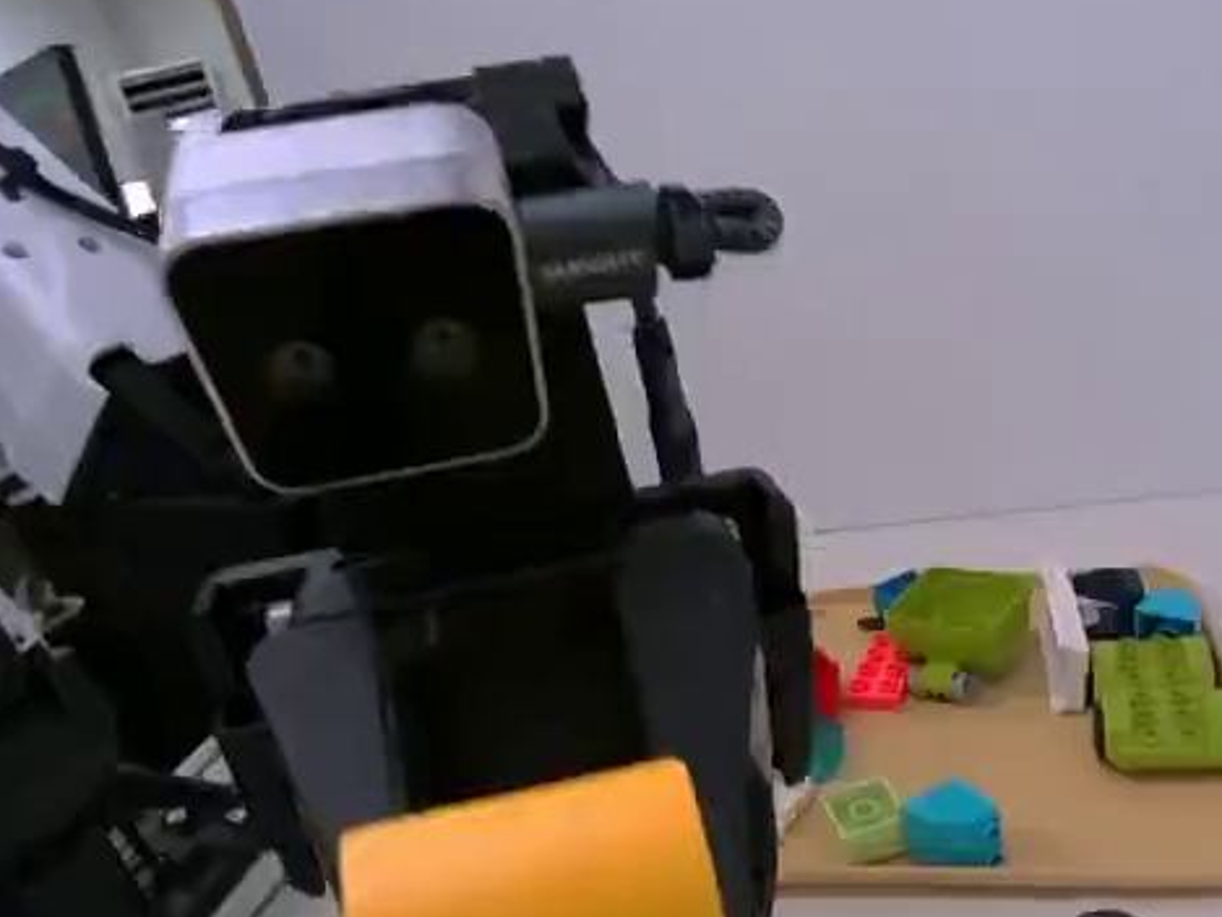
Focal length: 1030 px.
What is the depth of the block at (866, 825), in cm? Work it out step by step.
Physical size ≈ 3.7 cm
Edges: (853, 784), (878, 861)
Size in the image = sqrt((878 - 853)^2 + (861 - 784)^2) = 81 px
Depth = focal length * physical size / size in the image = 1030 * 3.7 / 81 = 47.0 cm
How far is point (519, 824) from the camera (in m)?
0.090
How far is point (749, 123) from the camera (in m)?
0.674
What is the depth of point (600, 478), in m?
0.167
